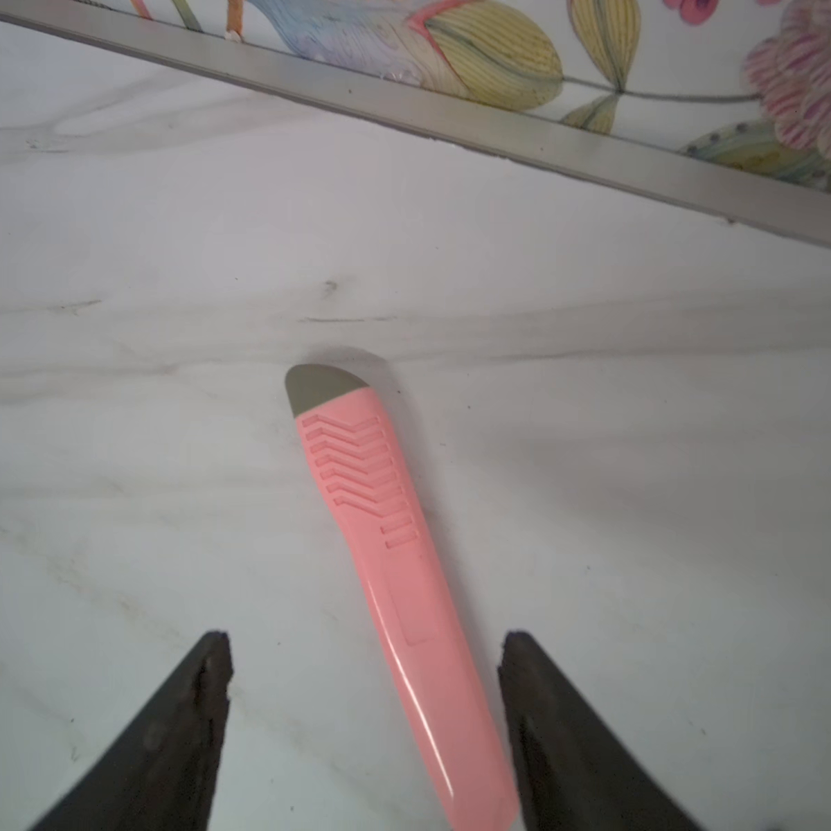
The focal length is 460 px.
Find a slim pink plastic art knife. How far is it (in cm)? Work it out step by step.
Position in the image: (358, 465)
Edge pixels: (370, 609), (445, 581)
Size in the image = √((445 - 370)² + (609 - 581)²) = 80 px
Actual size ≈ 2.8 cm
Depth = focal length · actual size / size in the image = 460 · 2.8 / 80 = 16.1 cm
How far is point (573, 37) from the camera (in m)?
0.190
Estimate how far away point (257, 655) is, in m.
0.178
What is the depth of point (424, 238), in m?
0.203
